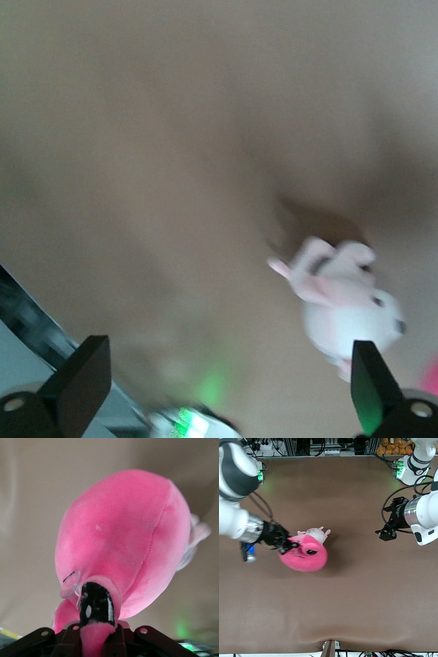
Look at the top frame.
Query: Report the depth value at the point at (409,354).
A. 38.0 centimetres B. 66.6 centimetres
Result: B
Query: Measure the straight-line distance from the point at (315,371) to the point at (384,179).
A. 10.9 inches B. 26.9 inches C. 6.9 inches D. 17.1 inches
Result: D
